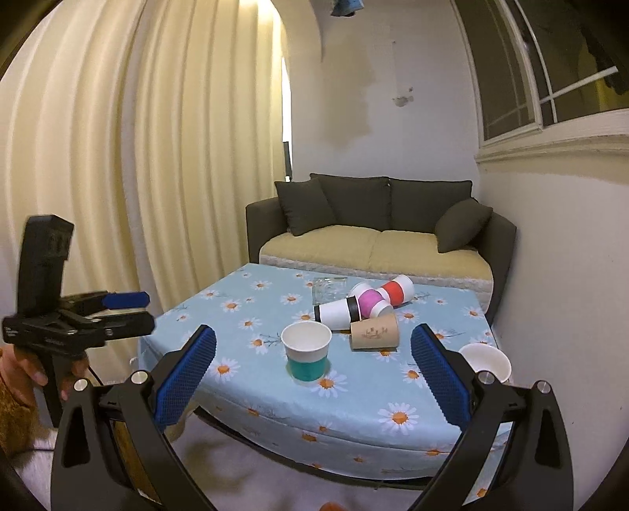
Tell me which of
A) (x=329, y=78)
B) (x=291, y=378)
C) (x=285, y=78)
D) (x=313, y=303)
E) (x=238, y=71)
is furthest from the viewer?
(x=285, y=78)

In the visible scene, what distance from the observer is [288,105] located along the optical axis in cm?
166.9

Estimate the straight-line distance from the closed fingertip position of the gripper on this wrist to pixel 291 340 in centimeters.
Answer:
23.8

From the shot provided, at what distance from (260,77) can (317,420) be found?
75.56 inches

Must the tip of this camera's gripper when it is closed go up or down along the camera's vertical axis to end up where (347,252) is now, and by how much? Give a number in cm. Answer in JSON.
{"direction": "up", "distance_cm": 7.7}

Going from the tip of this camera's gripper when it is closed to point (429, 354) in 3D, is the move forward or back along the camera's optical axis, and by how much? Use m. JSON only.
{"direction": "back", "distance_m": 0.040}

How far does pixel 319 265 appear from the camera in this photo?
1137 mm

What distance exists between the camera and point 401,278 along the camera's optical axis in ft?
1.913

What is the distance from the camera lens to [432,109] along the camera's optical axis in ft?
4.123

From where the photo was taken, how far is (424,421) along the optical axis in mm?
265

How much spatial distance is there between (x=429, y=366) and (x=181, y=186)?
1.195m

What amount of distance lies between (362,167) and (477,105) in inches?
39.10

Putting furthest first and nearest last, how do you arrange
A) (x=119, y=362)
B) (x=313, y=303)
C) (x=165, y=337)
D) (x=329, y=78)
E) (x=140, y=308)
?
1. (x=329, y=78)
2. (x=119, y=362)
3. (x=313, y=303)
4. (x=165, y=337)
5. (x=140, y=308)

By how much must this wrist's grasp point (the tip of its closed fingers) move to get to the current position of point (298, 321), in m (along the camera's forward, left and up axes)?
(0.419, 0.032, -0.103)

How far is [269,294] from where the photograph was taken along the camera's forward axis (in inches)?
26.65

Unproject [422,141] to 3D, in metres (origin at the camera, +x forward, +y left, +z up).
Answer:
(1.377, -0.756, 0.814)

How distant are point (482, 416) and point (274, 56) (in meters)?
2.232

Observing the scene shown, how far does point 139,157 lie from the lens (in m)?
0.729

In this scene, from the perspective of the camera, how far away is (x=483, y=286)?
84.6 cm

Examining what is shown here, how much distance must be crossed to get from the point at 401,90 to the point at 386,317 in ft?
5.316

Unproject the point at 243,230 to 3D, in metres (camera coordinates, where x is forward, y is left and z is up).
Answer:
(1.521, 0.442, 0.196)

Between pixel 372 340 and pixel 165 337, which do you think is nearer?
pixel 372 340

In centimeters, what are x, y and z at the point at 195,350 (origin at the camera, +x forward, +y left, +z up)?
(8.9, 4.9, -3.8)

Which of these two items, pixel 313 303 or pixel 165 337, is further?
pixel 313 303

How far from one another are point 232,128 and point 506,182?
1.555 m

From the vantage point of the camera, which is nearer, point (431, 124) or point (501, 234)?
point (501, 234)

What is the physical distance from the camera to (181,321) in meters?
0.529
